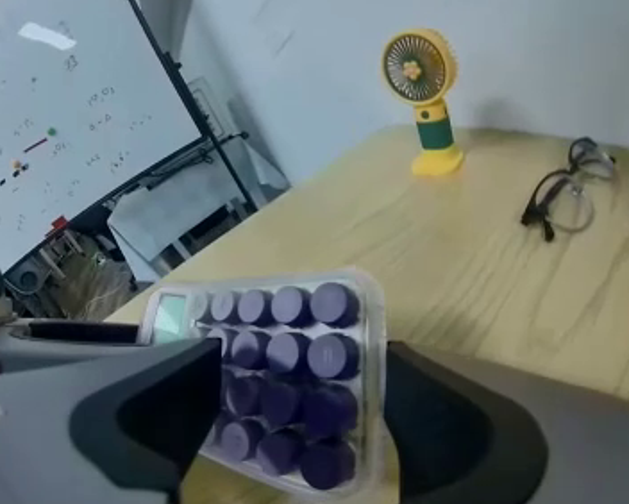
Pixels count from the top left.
The z-distance from the camera to the spot at pixel x=438, y=251 is 19.8 cm.
Measured from the camera, the spot at pixel x=263, y=2 is 43.5 cm away.
Between the spot at pixel x=318, y=88 and the spot at pixel x=302, y=363, the one that lies farther from the camera is the spot at pixel x=318, y=88.
